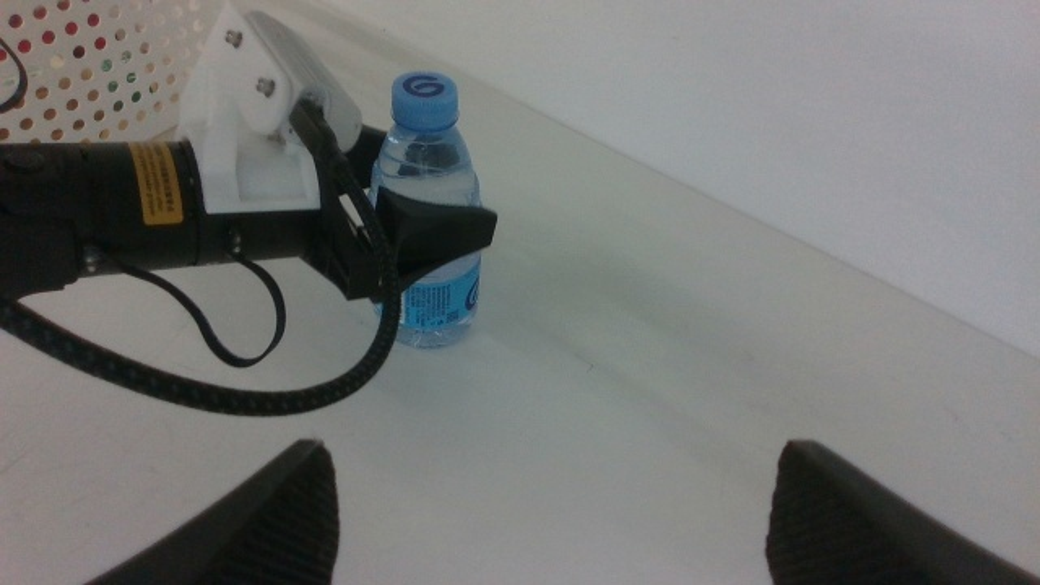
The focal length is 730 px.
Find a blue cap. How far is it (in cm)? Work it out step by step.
Position in the image: (424, 96)
Opposite edges: (392, 101), (457, 101)
Size in pixels = 457 - 392 = 65 px
True size ≈ 3.0 cm
Distance from the camera = focal length · true size / size in pixels = 730 · 3.0 / 65 = 33.7 cm
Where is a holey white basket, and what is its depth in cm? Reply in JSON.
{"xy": [106, 51], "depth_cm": 50.3}
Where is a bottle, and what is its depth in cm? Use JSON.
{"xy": [424, 168], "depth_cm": 35.7}
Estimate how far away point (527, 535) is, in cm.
37.9
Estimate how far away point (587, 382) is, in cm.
45.5
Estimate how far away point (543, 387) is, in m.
0.449
